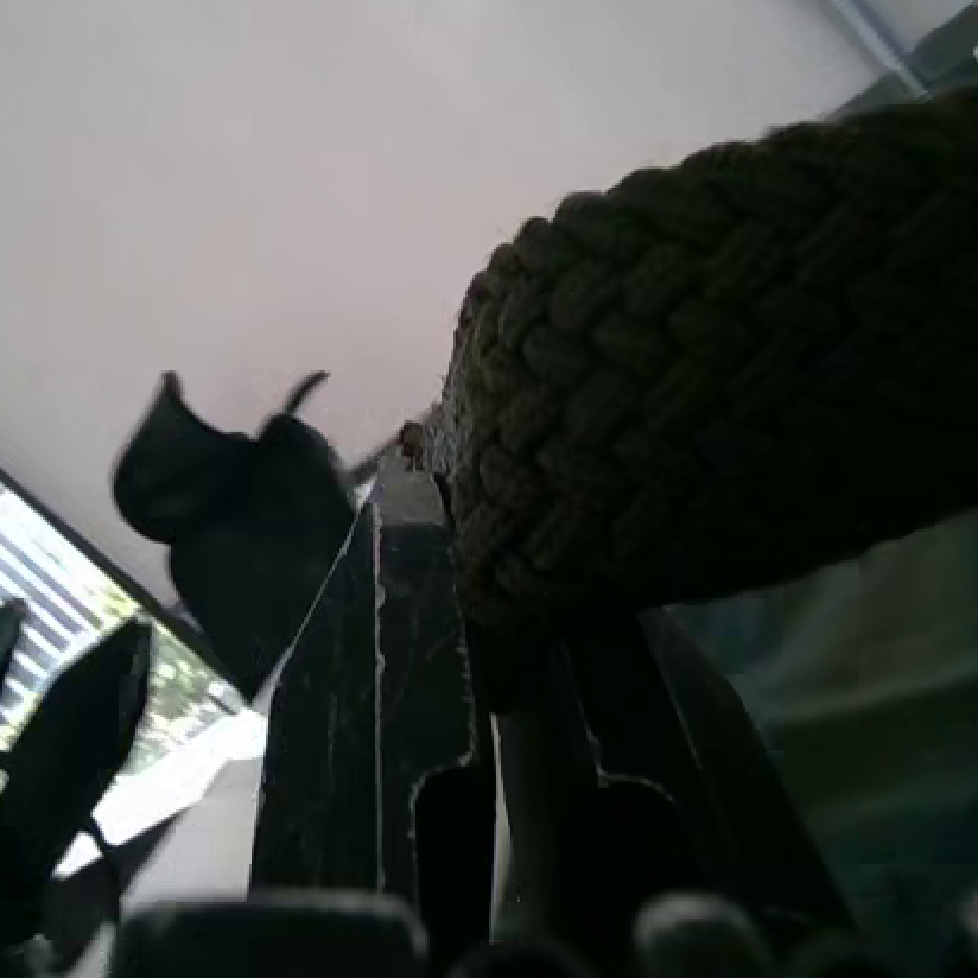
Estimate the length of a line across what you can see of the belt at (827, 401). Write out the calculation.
Real size ~ 3.1 cm
Edges: (768, 136), (860, 550)
Apparent size = sqrt((860 - 768)**2 + (550 - 136)**2) = 424 px
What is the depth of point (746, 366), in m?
0.06
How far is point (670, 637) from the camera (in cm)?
6.9
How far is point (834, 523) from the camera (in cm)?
6.6
